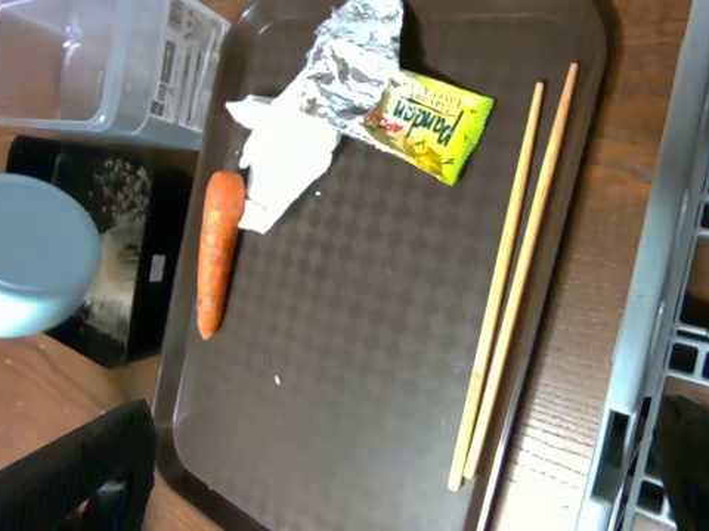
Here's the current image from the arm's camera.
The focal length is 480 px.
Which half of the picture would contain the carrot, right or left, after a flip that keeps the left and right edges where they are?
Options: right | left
left
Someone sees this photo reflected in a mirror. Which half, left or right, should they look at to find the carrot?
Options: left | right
right
